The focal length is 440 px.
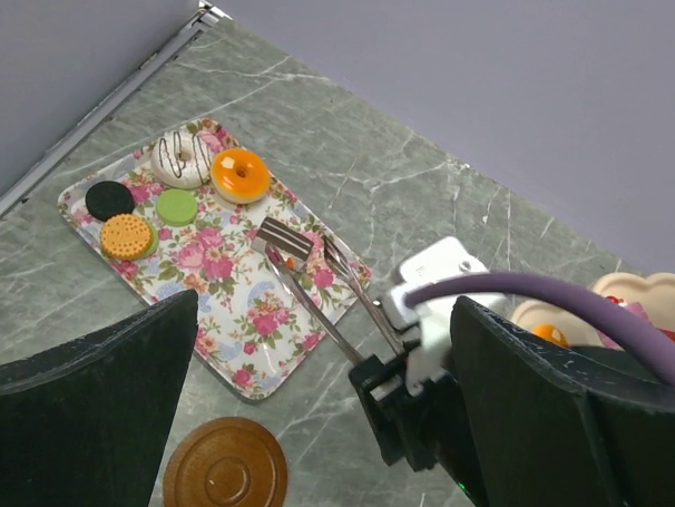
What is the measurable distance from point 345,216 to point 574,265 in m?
0.40

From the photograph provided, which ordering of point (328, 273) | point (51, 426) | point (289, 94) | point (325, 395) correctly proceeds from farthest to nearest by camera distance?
point (289, 94) → point (328, 273) → point (325, 395) → point (51, 426)

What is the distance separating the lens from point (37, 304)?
0.41m

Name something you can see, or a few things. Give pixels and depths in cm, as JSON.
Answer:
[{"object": "brown layered slice", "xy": [286, 239], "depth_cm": 50.1}]

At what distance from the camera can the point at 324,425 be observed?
452 millimetres

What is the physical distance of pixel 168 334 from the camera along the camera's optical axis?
0.12 metres

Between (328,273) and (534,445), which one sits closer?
(534,445)

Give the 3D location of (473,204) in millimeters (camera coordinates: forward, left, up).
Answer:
(680, -214, 77)

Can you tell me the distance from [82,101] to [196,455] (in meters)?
0.43

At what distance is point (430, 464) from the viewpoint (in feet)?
0.90

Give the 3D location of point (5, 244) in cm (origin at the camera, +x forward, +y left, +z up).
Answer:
(41.7, 32.0, 0.9)

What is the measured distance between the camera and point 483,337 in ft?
0.37

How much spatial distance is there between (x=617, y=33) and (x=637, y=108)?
0.11 metres

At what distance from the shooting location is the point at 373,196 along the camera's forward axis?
0.61m

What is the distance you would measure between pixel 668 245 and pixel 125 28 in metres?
0.87

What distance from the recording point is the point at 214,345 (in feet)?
1.46

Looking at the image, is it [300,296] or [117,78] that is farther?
[117,78]

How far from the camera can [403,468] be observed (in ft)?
1.51
